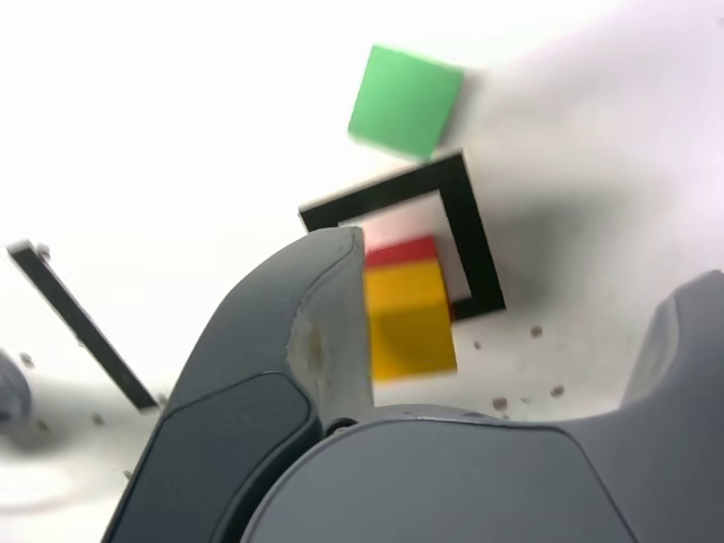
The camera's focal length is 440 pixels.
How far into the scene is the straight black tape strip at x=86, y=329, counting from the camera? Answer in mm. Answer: About 309 millimeters.
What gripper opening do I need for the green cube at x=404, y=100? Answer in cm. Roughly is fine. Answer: About 4 centimeters across.
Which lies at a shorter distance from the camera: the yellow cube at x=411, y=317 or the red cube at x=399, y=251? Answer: Closer: the yellow cube
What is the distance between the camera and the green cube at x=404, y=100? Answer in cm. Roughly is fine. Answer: About 19 centimeters.
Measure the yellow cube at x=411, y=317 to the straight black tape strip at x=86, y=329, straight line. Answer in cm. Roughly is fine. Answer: About 24 centimeters.
